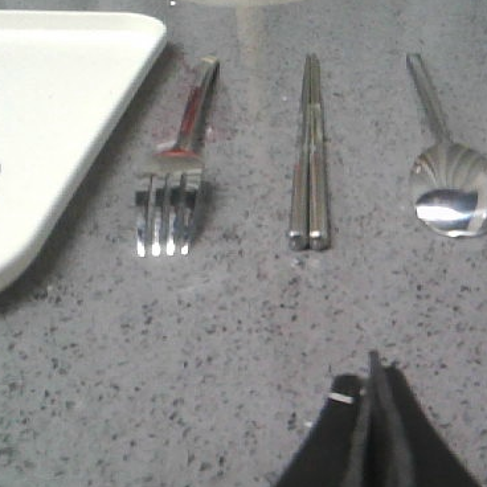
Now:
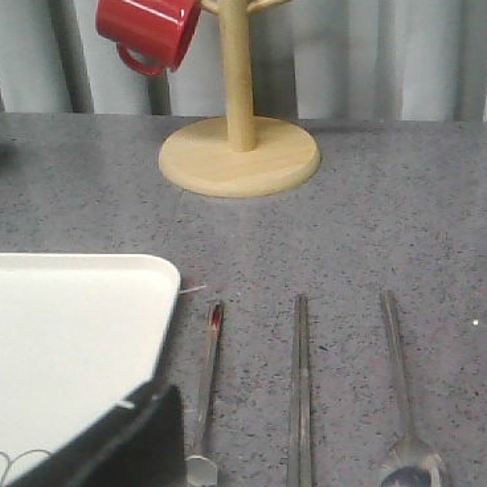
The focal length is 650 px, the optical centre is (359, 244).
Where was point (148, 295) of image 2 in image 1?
[130, 52]
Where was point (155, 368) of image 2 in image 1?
[133, 100]
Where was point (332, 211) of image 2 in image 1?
[349, 1]
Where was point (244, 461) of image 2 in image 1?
[240, 175]
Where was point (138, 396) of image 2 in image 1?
on the gripper
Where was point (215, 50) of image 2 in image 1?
out of view
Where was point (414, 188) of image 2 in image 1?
out of view
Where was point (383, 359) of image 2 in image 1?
[412, 103]
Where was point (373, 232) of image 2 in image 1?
[397, 15]
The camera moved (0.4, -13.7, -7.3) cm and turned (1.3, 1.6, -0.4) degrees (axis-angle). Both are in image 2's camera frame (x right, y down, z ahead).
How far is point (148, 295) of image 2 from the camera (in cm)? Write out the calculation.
Match in image 1: (130, 52)
Lens distortion: small
Corrected for the turn = (130, 52) rotated by (-1.3, -1.6, 0.4) degrees = (112, 64)
Disparity in y = 64 − 295 = -231 px
Pixels from centre = 64 − 244 = -180 px
Depth = (focal length × move down − pixels from centre × move ahead) ÷ disparity = (650 × (-13.7) − (-180) × (-7.3)) ÷ (-231) = (-8905 − 1314) ÷ (-231) = -10219 ÷ (-231) = 44.2 cm
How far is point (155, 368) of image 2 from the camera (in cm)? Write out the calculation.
Match in image 1: (133, 100)
Lens distortion: small
Corrected for the turn = (133, 100) rotated by (-1.3, -1.6, 0.4) degrees = (115, 112)
Disparity in y = 112 − 368 = -256 px
Pixels from centre = 112 − 244 = -132 px
Depth = (focal length × move down − pixels from centre × move ahead) ÷ disparity = (650 × (-13.7) − (-132) × (-7.3)) ÷ (-256) = (-8905 − 963.6) ÷ (-256) = -9868.6 ÷ (-256) = 38.5 cm
